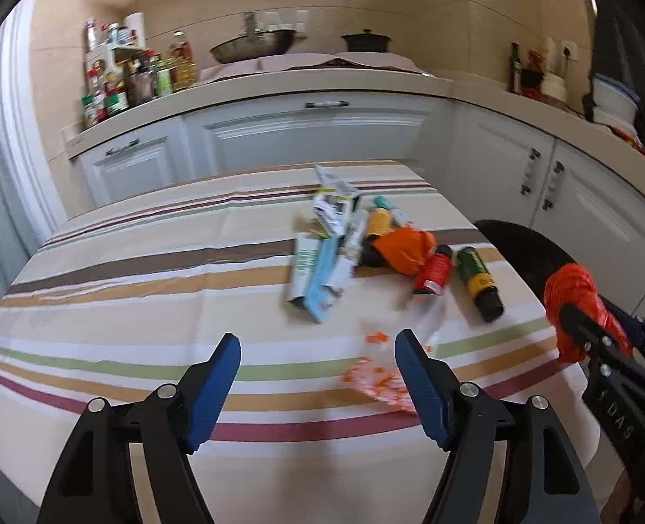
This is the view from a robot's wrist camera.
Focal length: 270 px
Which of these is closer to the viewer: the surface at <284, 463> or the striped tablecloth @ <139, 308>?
the surface at <284, 463>

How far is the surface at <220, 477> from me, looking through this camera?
9.9 cm

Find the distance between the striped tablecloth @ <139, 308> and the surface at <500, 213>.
77.4 cm

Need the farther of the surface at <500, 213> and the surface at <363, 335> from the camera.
the surface at <500, 213>

